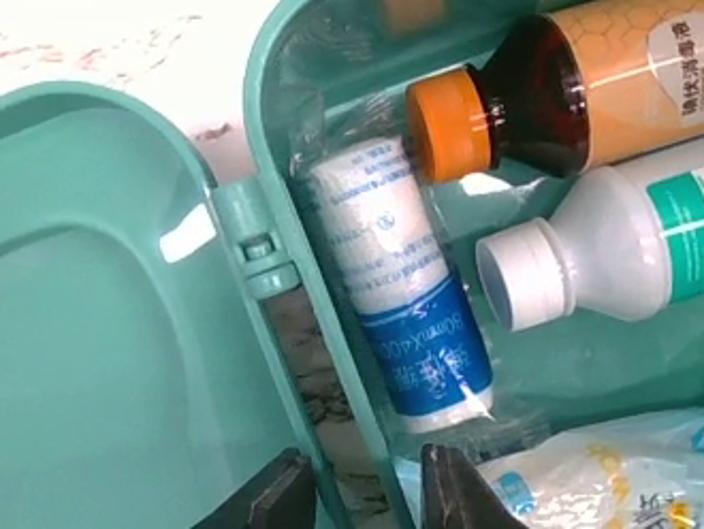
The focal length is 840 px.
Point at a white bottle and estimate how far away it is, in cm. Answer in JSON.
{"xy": [677, 222], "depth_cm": 22.4}
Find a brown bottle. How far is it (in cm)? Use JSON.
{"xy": [628, 73], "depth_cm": 21.6}
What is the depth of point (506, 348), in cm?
26.7
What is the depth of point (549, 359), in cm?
27.0
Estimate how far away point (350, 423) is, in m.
0.269
